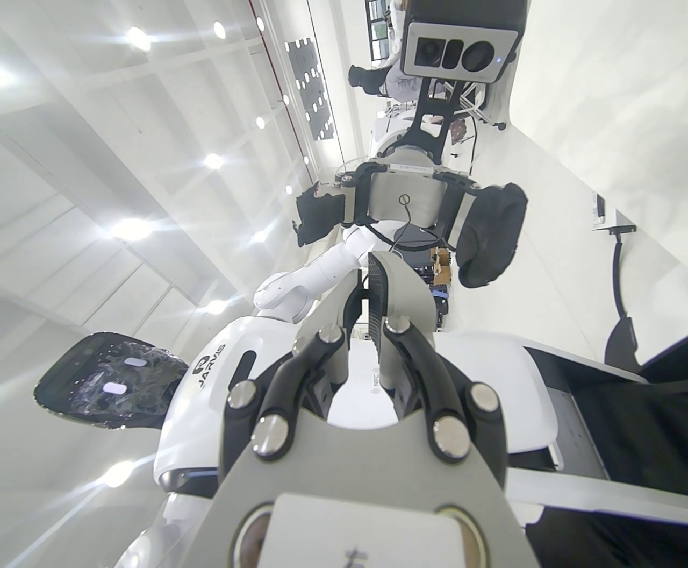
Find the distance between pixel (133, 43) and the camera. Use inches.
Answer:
Approximately 147.3 inches.
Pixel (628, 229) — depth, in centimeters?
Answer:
It's roughly 97.0 centimeters from the lens.
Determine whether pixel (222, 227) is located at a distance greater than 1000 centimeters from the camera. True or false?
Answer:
False.
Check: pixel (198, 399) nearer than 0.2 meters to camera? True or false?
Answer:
False.
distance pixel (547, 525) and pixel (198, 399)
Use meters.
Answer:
Somewhere around 0.956 meters.
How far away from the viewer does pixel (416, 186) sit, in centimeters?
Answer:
18.9 centimeters, roughly.
